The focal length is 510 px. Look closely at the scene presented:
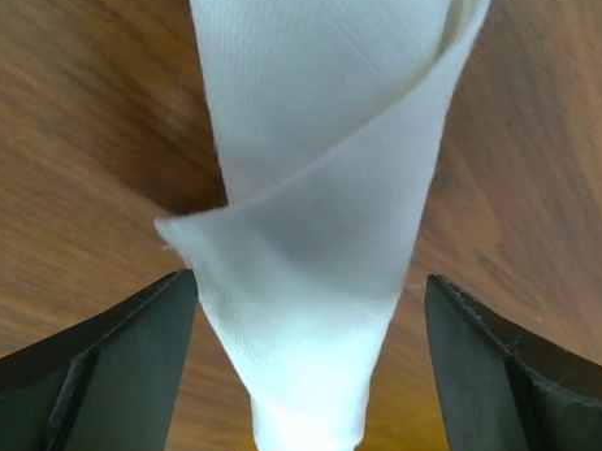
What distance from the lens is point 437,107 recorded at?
0.333ft

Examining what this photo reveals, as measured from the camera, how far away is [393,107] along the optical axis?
9.6 centimetres

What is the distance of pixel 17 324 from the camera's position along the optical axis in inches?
7.87

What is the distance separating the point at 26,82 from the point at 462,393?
12.3 cm

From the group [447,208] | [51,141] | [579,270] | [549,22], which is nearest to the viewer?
[549,22]

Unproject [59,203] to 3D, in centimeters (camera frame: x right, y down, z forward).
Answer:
(-7.1, -0.7, 15.3)

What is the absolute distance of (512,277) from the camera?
19.3 cm

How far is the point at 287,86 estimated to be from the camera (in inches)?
3.69

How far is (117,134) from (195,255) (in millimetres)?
38

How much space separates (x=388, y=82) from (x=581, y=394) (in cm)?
6.0

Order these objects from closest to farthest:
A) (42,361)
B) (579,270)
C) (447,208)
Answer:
1. (42,361)
2. (447,208)
3. (579,270)

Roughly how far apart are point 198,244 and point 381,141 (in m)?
0.058

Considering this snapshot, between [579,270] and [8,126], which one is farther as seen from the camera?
[579,270]

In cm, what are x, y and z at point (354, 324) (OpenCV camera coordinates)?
(1.6, 2.8, 14.7)

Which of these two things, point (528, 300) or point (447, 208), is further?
point (528, 300)

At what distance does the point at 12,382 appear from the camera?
0.254ft

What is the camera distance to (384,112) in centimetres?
9.7

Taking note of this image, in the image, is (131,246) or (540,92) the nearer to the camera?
(540,92)

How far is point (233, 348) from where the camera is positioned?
0.531ft

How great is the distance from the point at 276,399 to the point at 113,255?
73 mm

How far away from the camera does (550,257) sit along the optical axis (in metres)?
0.185

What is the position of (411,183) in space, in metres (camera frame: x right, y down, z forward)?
(0.025, -0.010, 0.114)

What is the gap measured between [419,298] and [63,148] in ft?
0.449
